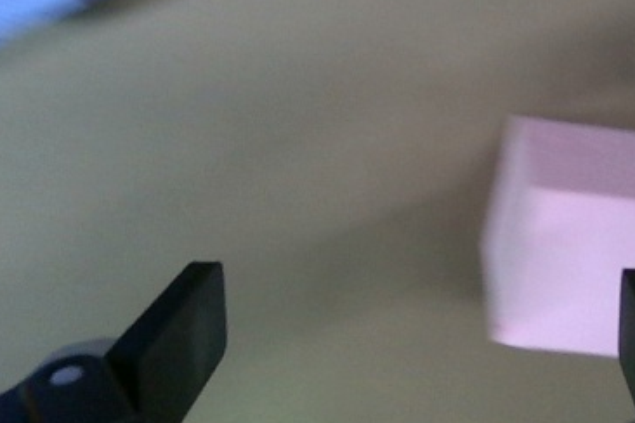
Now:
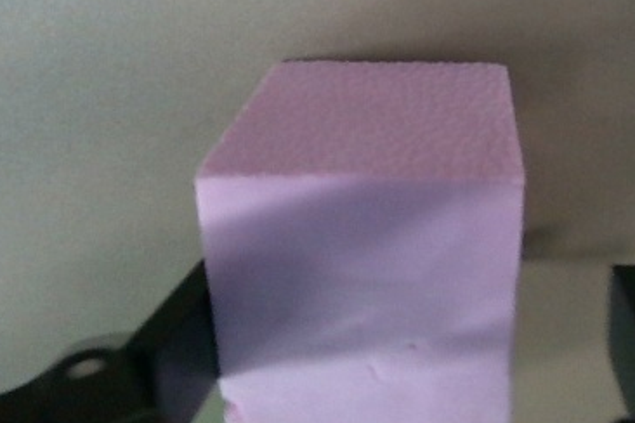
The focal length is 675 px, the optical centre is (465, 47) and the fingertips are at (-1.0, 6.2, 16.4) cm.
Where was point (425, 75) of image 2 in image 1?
[617, 138]
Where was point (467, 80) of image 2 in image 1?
out of view
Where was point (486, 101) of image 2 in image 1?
out of view
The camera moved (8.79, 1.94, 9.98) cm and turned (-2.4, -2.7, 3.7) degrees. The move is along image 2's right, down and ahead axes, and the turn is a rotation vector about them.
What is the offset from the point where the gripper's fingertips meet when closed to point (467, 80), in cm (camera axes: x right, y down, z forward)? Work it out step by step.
Match in image 1: out of view, so can't triangulate
Depth ≈ 16.0 cm
Right of the camera = (x - centre x) * depth / focal length = (467 - 465) * 16.0 / 675 = 0.0 cm
Down from the camera = (y - centre y) * depth / focal length = (80 - 47) * 16.0 / 675 = 0.8 cm
Offset = (right, down, depth) - fingertips = (0.0, 0.8, 16.0) - (-1.0, 6.2, 16.4) = (1.0, -5.4, -0.4) cm
Between the fingers? no
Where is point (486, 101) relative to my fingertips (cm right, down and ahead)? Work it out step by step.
Match in image 1: out of view, so can't triangulate
Depth ≈ 14.9 cm
Right of the camera = (x - centre x) * depth / focal length = (486 - 465) * 14.9 / 675 = 0.5 cm
Down from the camera = (y - centre y) * depth / focal length = (101 - 47) * 14.9 / 675 = 1.2 cm
Offset = (right, down, depth) - fingertips = (0.5, 1.2, 14.9) - (-1.0, 6.2, 16.4) = (1.5, -5.0, -1.5) cm
Between the fingers? no
